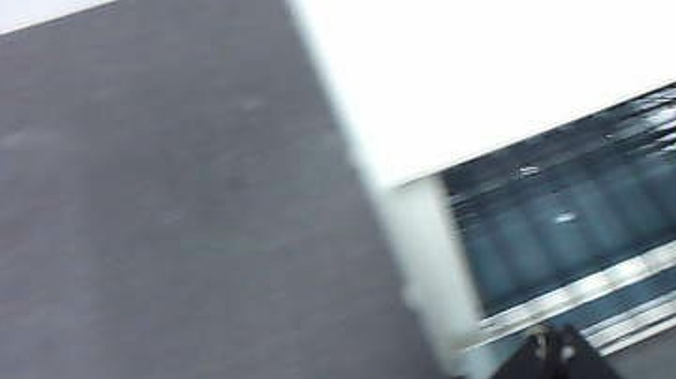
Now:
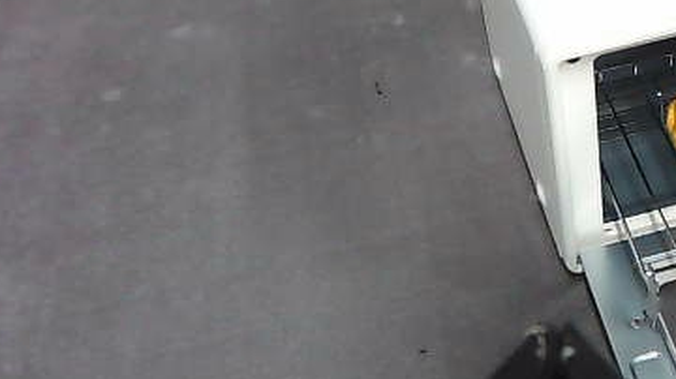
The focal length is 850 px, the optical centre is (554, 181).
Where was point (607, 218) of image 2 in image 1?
[485, 313]
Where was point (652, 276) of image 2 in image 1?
hidden
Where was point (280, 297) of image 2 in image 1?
out of view
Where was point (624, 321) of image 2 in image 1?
out of view
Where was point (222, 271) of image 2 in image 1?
out of view
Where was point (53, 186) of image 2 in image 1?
out of view
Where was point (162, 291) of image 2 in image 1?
out of view
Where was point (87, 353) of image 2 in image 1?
out of view
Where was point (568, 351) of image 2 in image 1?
on the gripper
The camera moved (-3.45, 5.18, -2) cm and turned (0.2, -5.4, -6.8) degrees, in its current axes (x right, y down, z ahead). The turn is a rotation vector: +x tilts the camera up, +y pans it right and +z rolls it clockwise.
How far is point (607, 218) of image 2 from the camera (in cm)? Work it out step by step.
In image 1: (485, 313)
Lens distortion: small
Without the rotation = (485, 313) rotated by (-0.2, 5.4, 6.8) degrees = (550, 311)
Shift in y = 311 - 218 = 93 px
Pixels from centre = 311 - 181 = 130 px
Depth = (focal length * move down - pixels from centre * move ahead) / shift = (850 * 5.18 - 130 * (-2)) / 93 = (4403 - (-260)) / 93 = 4663 / 93 = 50.1 cm
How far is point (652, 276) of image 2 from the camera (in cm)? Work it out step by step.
In image 1: hidden, so can't triangulate
Depth ≈ 48.4 cm
